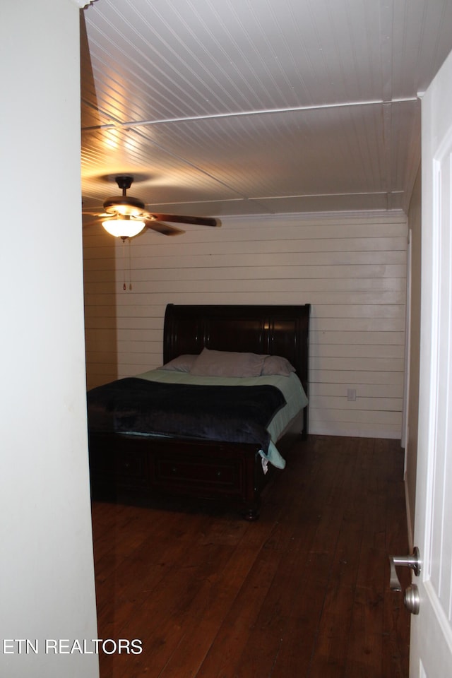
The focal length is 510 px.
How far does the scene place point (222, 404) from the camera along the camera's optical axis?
377 centimetres

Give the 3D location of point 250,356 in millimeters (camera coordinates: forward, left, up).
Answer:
(5254, -249, -177)

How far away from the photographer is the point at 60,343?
1125 mm

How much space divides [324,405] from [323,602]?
307cm

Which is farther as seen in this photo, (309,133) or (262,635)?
(309,133)

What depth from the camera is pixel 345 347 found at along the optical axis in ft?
17.9

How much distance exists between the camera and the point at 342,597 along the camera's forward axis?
104 inches

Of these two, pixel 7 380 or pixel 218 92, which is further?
pixel 218 92

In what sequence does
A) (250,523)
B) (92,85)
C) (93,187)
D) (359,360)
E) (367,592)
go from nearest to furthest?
(92,85) → (367,592) → (250,523) → (93,187) → (359,360)

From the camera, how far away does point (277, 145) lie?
308cm

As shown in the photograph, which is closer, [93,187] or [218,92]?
[218,92]

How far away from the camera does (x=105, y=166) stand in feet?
12.0

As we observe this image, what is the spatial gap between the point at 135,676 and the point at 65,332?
1711 millimetres

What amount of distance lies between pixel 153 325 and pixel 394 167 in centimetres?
342

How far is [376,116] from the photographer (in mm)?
2598

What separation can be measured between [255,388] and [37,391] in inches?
135

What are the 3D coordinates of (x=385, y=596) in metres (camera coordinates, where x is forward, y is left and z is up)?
(2.64, -0.82, -1.32)

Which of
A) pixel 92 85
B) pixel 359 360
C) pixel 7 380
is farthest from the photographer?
pixel 359 360

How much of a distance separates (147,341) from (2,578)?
5.28m

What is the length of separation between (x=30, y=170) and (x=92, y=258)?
5443 millimetres

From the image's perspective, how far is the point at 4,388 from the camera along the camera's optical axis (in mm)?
958

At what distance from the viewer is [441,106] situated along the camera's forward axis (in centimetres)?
96

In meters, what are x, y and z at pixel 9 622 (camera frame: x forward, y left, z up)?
(0.96, 0.41, -0.53)
